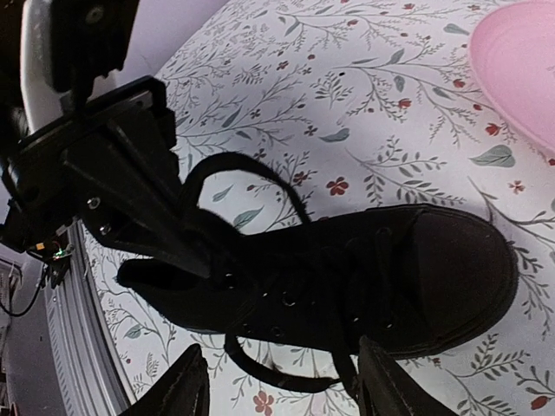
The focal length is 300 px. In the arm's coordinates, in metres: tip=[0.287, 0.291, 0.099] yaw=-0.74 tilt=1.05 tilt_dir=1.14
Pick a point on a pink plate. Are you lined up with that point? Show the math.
Pink plate: pixel (512, 48)
Spot straight below the gripper: (338, 357)
Gap right in the image ≈ 0.195 m
Gap up in the image ≈ 0.204 m
Image right, in the arm's axes = (cos(yaw), sin(yaw)) = (cos(-0.74), sin(-0.74)) = (0.738, -0.674)
Image up, in the arm's axes = (-sin(yaw), cos(yaw)) = (0.674, 0.738)
Move = gap right * image right + gap up * image up = 0.195 * (0.738, -0.674) + 0.204 * (0.674, 0.738) = (0.281, 0.019) m
Goal = tip + move = (0.287, 0.291) + (0.281, 0.019) = (0.568, 0.310) m
Distance to move = sqrt(0.281^2 + 0.019^2) = 0.282 m
Lined up (within 0.02 m)? 0.282 >= 0.02, so no
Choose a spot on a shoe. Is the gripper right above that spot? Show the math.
Shoe: pixel (419, 279)
Spot straight below the gripper: (338, 357)
Gap right in the image ≈ 0.047 m
Gap up in the image ≈ 0.031 m
Image right, in the arm's axes = (cos(yaw), sin(yaw)) = (cos(-0.74), sin(-0.74)) = (0.738, -0.674)
Image up, in the arm's axes = (-sin(yaw), cos(yaw)) = (0.674, 0.738)
Move = gap right * image right + gap up * image up = 0.047 * (0.738, -0.674) + 0.031 * (0.674, 0.738) = (0.056, -0.009) m
Goal = tip + move = (0.287, 0.291) + (0.056, -0.009) = (0.343, 0.282) m
Distance to move = sqrt(0.056^2 + (-0.009)^2) = 0.057 m
Lined up (within 0.02 m)? 0.057 >= 0.02, so no
